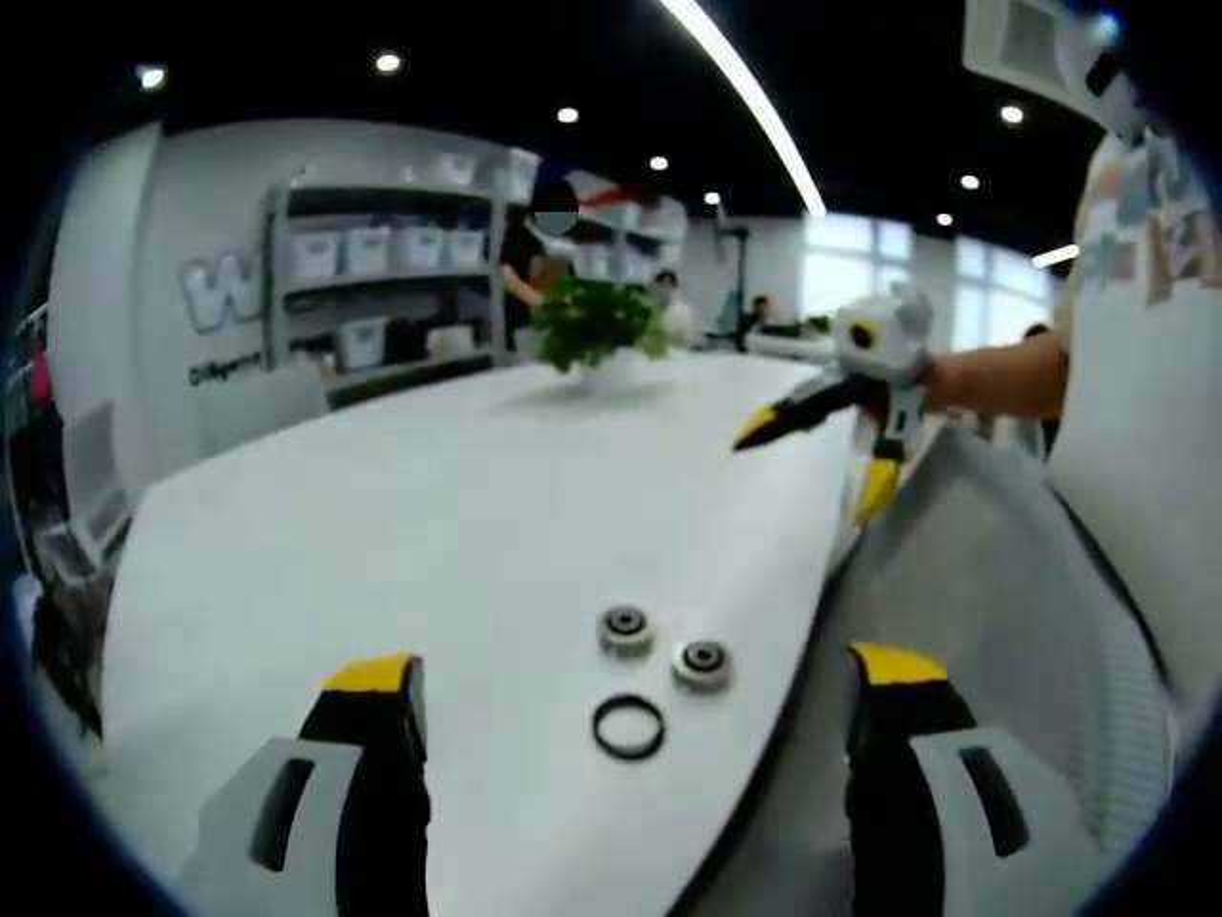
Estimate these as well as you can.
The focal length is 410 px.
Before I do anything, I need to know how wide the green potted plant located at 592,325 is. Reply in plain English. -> Looks like 31.2 centimetres.
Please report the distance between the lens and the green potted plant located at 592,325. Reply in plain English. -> Close to 88.8 centimetres.
